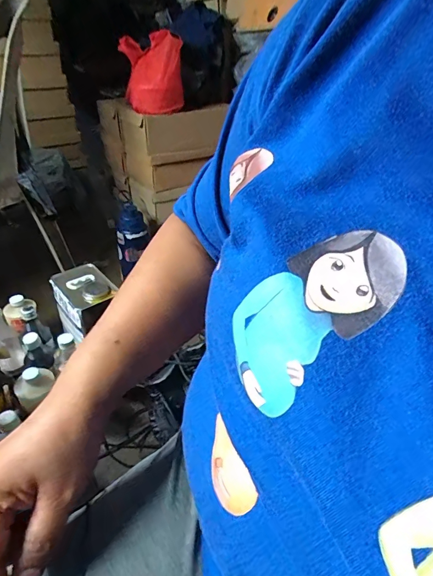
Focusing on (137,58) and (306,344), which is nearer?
(306,344)

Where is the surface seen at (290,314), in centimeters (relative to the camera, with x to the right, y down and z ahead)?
(3.0, 1.1, 15.3)

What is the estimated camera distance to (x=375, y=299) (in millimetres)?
145

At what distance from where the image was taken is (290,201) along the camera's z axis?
17.9cm

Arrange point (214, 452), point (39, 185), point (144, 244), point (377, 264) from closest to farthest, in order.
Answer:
point (377, 264) → point (214, 452) → point (39, 185) → point (144, 244)

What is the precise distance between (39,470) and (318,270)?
0.211 m

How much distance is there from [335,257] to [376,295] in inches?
0.94

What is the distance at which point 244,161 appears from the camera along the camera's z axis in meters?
0.214

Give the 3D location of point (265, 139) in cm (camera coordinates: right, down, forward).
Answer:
(2.8, -8.3, 21.0)

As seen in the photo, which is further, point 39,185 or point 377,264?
point 39,185

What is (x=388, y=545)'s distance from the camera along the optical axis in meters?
0.116

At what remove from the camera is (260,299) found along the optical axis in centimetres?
16.5

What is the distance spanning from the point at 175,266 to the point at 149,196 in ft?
2.883

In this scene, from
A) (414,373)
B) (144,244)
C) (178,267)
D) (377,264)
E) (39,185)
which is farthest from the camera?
(144,244)

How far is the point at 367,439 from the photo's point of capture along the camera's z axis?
12.7cm

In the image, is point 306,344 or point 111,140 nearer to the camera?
point 306,344

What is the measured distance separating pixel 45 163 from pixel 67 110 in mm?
368

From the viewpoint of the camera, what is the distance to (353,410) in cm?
13.3

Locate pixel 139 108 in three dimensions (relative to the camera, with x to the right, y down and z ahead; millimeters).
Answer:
(-201, -472, 981)

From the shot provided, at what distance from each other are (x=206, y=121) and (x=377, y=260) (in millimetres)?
1116

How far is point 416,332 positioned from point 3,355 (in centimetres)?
93.8

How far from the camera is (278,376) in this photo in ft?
0.493

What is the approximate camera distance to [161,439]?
0.757 metres
